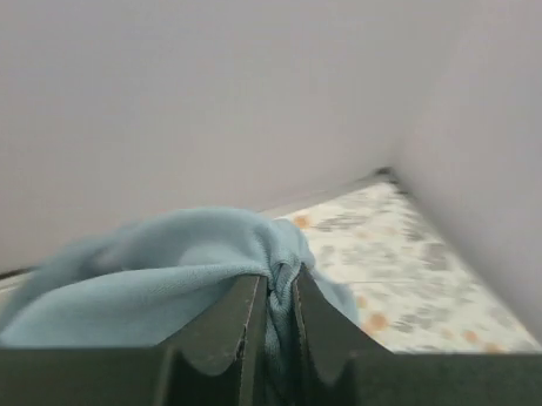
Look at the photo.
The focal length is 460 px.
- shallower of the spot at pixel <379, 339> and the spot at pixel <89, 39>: the spot at pixel <89, 39>
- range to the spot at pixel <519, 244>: 70.5 centimeters
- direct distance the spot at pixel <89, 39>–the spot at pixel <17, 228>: 26.3 centimeters
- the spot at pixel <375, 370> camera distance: 3.5 centimeters
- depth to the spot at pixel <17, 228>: 56.6 centimeters
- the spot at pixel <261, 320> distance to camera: 10.5 centimeters
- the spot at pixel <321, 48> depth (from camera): 59.5 centimeters
